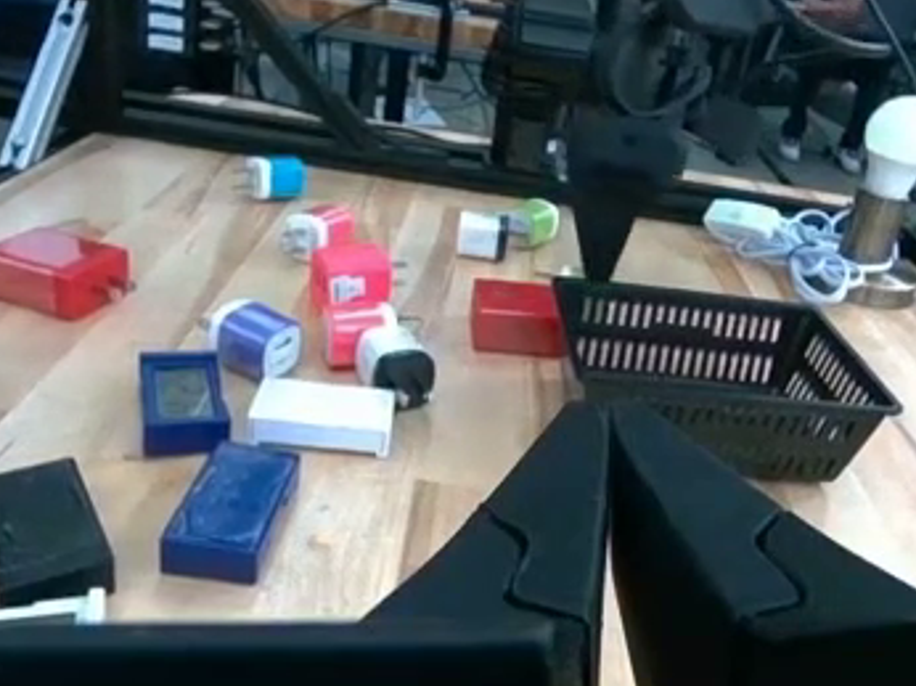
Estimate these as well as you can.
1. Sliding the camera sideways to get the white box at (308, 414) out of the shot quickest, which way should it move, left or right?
right
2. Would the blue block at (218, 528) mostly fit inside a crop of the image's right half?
no
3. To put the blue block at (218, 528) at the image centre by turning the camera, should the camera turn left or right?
left
